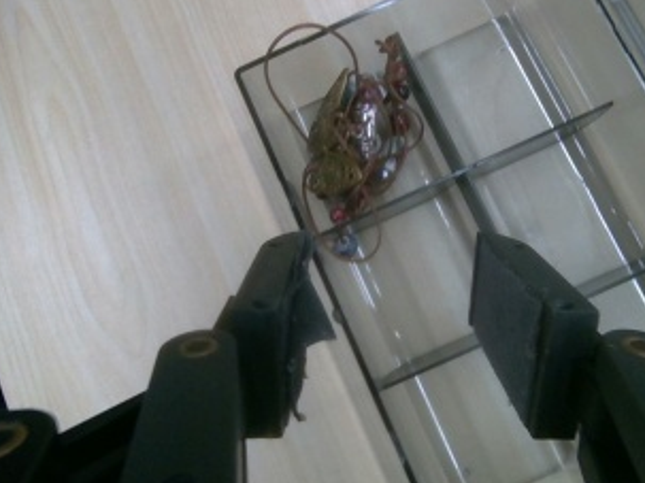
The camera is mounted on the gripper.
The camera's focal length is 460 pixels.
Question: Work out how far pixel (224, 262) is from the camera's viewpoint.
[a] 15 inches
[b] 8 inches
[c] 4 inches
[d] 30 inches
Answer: b

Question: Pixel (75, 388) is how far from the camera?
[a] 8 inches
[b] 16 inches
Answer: a

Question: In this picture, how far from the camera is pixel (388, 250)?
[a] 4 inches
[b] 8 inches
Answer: b

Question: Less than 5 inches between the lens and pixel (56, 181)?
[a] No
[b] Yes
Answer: a

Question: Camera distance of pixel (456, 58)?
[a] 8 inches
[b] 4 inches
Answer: a

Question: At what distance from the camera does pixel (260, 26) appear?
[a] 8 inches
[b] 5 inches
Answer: a

